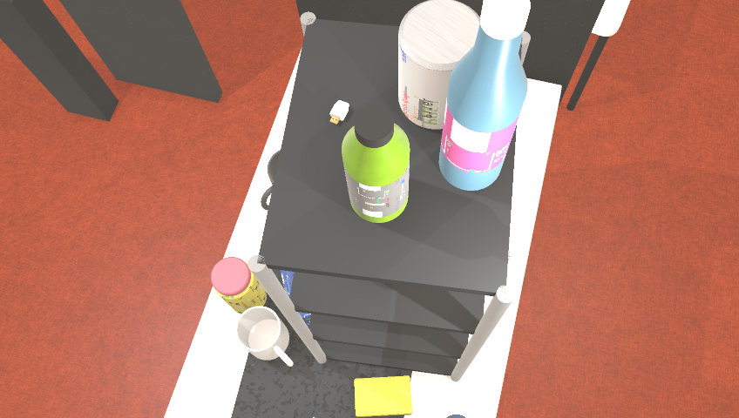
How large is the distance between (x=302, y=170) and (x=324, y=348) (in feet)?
1.79

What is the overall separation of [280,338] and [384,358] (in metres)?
0.18

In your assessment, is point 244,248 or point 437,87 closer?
point 437,87

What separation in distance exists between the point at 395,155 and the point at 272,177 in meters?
0.68

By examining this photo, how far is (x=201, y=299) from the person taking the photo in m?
2.15

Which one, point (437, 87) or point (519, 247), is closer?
point (437, 87)

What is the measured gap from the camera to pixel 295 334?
3.727ft

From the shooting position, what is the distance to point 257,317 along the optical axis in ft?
3.67

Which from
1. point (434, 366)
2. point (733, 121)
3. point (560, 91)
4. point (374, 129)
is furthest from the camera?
point (733, 121)

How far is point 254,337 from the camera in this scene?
1133mm

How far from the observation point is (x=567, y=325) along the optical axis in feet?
6.78

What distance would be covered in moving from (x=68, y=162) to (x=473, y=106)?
7.190 ft

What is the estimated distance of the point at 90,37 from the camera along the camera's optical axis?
7.294ft

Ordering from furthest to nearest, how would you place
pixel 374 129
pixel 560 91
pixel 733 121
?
pixel 733 121 → pixel 560 91 → pixel 374 129

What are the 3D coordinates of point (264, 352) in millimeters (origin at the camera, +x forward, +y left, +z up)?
(1054, 168, -229)

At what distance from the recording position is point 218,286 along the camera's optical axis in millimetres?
1028

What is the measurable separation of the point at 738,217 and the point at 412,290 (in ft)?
5.99

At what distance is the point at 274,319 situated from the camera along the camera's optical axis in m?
1.14

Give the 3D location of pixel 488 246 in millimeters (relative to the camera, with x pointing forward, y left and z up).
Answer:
(602, -109, -34)

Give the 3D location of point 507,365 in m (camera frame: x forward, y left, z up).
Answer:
(2.030, -0.425, -0.481)

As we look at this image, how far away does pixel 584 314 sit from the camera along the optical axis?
2.08 metres

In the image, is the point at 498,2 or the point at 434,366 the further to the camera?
the point at 434,366

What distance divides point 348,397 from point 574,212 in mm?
1360
